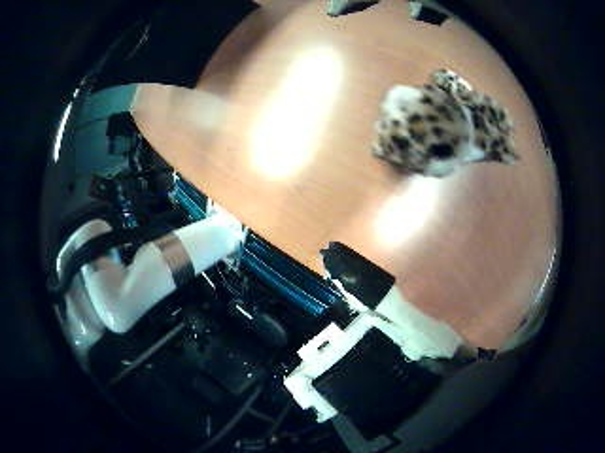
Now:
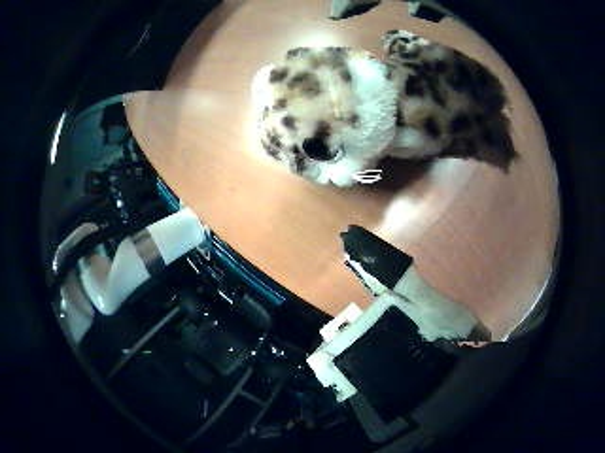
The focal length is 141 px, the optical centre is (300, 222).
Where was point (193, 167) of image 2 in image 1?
[244, 164]
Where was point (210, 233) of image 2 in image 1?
[246, 238]
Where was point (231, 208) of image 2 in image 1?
[294, 205]
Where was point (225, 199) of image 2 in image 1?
[288, 196]
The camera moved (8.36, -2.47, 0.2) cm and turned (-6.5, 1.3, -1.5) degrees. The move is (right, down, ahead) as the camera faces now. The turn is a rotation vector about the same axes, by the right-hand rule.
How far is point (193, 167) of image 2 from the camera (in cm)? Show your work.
Same point in image 1: (244, 164)
Lens distortion: too large to triangulate
Depth ≈ 18.4 cm
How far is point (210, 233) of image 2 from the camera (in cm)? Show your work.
Same point in image 1: (246, 238)
Lens distortion: too large to triangulate
Depth ≈ 30.8 cm
